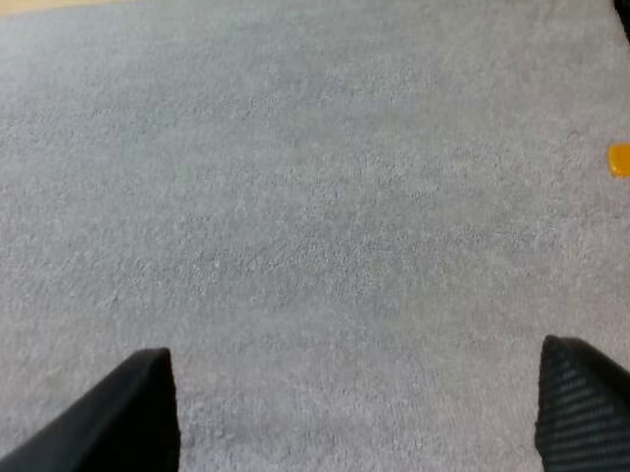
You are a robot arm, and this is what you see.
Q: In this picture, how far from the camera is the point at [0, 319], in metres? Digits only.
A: 0.441
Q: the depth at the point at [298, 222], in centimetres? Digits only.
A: 45.6
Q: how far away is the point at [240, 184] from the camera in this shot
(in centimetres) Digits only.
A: 49.1
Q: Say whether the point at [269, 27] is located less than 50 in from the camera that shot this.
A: Yes
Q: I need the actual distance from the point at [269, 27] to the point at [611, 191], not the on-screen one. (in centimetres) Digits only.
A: 33.2
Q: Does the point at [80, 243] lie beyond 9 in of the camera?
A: Yes
